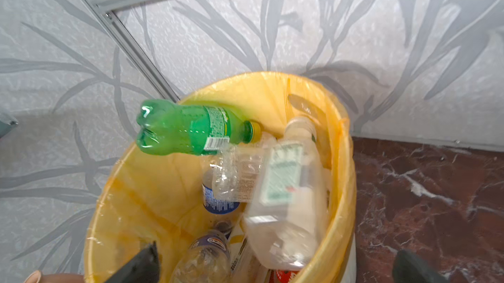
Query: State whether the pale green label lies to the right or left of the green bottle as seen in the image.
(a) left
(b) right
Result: (b) right
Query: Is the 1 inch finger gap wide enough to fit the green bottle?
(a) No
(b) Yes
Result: (a) No
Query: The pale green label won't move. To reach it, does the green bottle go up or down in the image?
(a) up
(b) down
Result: (b) down
